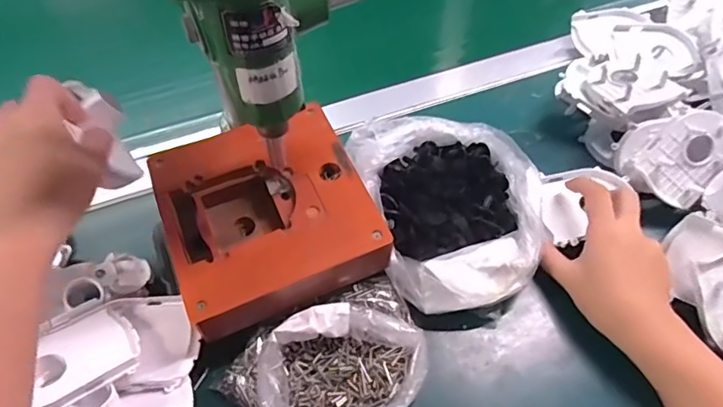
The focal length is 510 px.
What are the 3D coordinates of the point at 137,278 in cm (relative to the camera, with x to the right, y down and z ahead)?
(-18.3, 6.1, 41.9)

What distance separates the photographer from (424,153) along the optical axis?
0.476m

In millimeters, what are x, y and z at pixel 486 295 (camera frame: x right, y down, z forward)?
(93, 68, 385)

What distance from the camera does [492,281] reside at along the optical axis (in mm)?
388

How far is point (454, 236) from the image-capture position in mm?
415

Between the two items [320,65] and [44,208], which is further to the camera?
[320,65]

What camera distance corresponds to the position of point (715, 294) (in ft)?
1.267

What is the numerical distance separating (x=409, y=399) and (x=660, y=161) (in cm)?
28.8

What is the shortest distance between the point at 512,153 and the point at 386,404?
0.240 meters

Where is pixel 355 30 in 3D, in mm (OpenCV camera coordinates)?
(-14, -405, 1193)

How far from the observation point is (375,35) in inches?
46.75

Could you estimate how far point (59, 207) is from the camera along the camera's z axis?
291mm

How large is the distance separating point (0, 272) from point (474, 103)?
1.422 ft

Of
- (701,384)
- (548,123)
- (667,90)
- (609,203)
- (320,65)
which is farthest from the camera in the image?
(320,65)

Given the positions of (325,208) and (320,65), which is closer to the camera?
(325,208)

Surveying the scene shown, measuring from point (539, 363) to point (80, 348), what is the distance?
1.090 ft

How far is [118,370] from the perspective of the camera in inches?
13.27

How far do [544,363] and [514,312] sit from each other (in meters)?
0.043

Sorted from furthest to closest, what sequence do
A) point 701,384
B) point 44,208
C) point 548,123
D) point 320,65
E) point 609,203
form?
point 320,65 > point 548,123 > point 609,203 > point 701,384 > point 44,208

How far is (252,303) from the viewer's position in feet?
1.229

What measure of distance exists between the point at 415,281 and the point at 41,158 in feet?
0.858

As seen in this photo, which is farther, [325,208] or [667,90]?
[667,90]

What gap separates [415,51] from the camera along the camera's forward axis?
1177 mm
